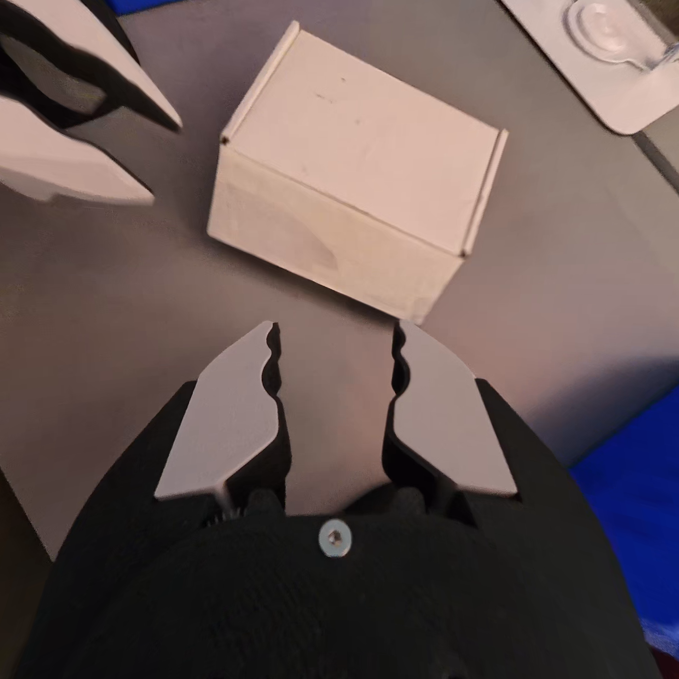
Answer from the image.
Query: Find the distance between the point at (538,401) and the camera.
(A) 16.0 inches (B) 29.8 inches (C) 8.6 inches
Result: (C) 8.6 inches
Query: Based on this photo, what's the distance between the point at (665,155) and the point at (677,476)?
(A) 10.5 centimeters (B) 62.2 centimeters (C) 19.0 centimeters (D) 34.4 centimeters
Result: (D) 34.4 centimeters
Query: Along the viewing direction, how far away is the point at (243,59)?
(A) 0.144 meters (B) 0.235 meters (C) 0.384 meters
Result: (B) 0.235 meters
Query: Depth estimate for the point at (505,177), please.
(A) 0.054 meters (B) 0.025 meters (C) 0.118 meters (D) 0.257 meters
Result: (D) 0.257 meters
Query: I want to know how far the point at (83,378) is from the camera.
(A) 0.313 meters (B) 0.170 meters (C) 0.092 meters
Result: (B) 0.170 meters
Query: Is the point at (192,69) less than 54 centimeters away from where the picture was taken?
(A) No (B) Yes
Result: (B) Yes
